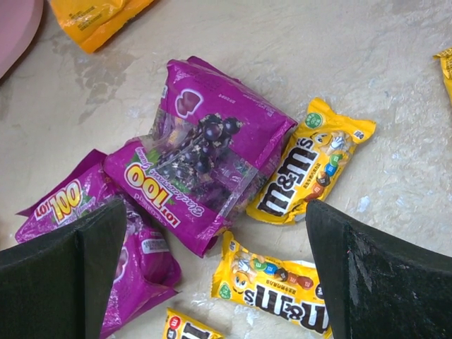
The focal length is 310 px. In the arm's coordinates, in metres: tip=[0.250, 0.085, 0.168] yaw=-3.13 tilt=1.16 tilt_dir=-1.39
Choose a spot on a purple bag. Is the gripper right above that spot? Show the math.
Purple bag: pixel (193, 169)
Spot straight below the gripper: (277, 225)
Gap right in the image ≈ -0.051 m
Gap up in the image ≈ 0.042 m
Image right, in the arm's axes = (cos(yaw), sin(yaw)) = (cos(-3.13), sin(-3.13)) = (-1.000, -0.012)
Image up, in the arm's axes = (-sin(yaw), cos(yaw)) = (0.012, -1.000)
Move = gap right · image right + gap up · image up = -0.051 · (-1.000, -0.012) + 0.042 · (0.012, -1.000) = (0.052, -0.041) m
Goal = tip + move = (0.250, 0.085) + (0.052, -0.041) = (0.302, 0.044) m
Length of the move = √(0.052² + (-0.041)²) = 0.066 m
Lined up (within 0.02 m)? 0.066 ≥ 0.02, so no
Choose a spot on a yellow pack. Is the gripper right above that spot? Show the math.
Yellow pack: pixel (326, 138)
Spot straight below the gripper: (277, 225)
Gap right in the image ≈ 0.051 m
Gap up in the image ≈ 0.077 m
Image right, in the arm's axes = (cos(yaw), sin(yaw)) = (cos(-3.13), sin(-3.13)) = (-1.000, -0.012)
Image up, in the arm's axes = (-sin(yaw), cos(yaw)) = (0.012, -1.000)
Move = gap right · image right + gap up · image up = 0.051 · (-1.000, -0.012) + 0.077 · (0.012, -1.000) = (-0.050, -0.078) m
Goal = tip + move = (0.250, 0.085) + (-0.050, -0.078) = (0.200, 0.007) m
Length of the move = √((-0.050)² + (-0.078)²) = 0.093 m
Lined up (within 0.02 m)? 0.093 ≥ 0.02, so no
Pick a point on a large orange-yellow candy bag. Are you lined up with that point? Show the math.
Large orange-yellow candy bag: pixel (91, 19)
Spot straight below the gripper: (277, 225)
Gap right in the image ≈ -0.208 m
Gap up in the image ≈ 0.255 m
Image right, in the arm's axes = (cos(yaw), sin(yaw)) = (cos(-3.13), sin(-3.13)) = (-1.000, -0.012)
Image up, in the arm's axes = (-sin(yaw), cos(yaw)) = (0.012, -1.000)
Move = gap right · image right + gap up · image up = -0.208 · (-1.000, -0.012) + 0.255 · (0.012, -1.000) = (0.211, -0.253) m
Goal = tip + move = (0.250, 0.085) + (0.211, -0.253) = (0.461, -0.168) m
Length of the move = √(0.211² + (-0.253)²) = 0.329 m
Lined up (within 0.02 m)? 0.329 ≥ 0.02, so no
